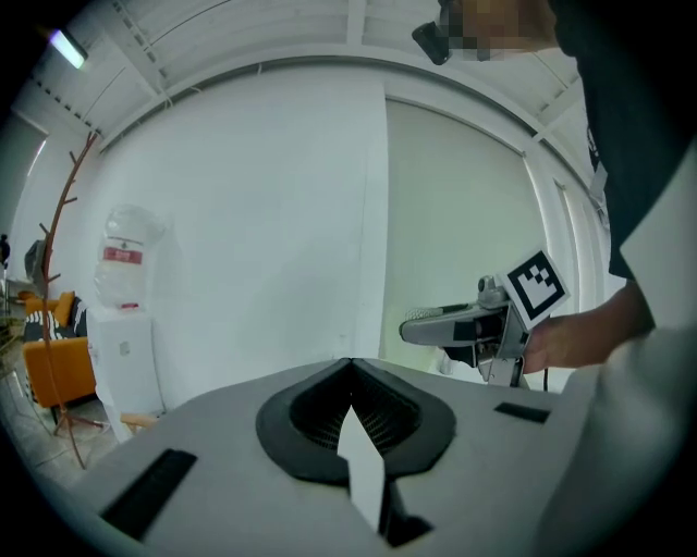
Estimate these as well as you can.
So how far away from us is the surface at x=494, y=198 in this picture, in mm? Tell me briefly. Maybe 881 millimetres.
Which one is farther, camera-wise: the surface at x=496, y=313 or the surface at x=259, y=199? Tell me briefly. The surface at x=259, y=199 is the more distant one.
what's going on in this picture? a fisheye view of a white room where a person holds a gripper device with a square black-and-white marker on it, with furniture off to the left.
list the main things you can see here coat rack, orange chair, white cabinet, plastic-wrapped item, handheld gripper, black-and-white marker, person
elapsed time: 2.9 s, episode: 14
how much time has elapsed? 2.9 s
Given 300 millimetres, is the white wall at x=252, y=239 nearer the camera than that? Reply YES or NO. NO.
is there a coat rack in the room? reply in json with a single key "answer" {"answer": "yes"}
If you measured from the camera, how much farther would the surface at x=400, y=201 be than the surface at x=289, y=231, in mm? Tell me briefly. The surface at x=400, y=201 is 232 millimetres farther back.
